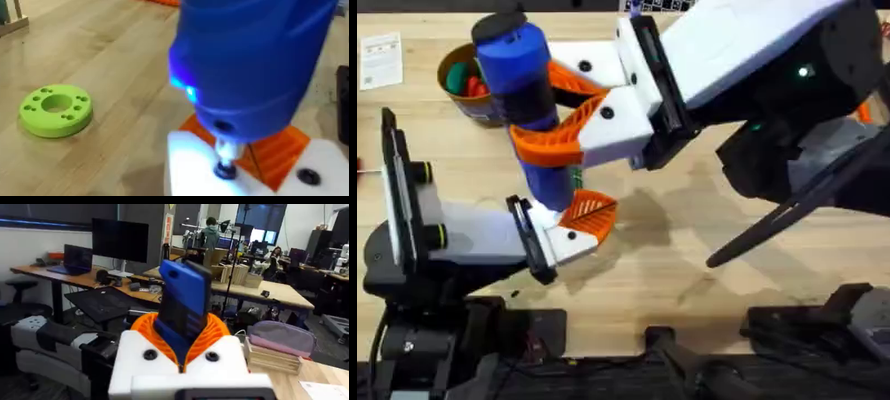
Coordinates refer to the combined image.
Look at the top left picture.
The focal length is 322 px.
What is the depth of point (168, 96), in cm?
46.9
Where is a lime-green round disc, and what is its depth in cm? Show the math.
Pixel: (56, 112)
Edges: (18, 110), (92, 110)
Span in the image = 92 - 18 = 74 px
True span: about 8.8 cm
Depth = focal length * true span / span in the image = 322 * 8.8 / 74 = 38.3 cm
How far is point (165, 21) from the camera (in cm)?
68.1
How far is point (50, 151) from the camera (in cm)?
37.1
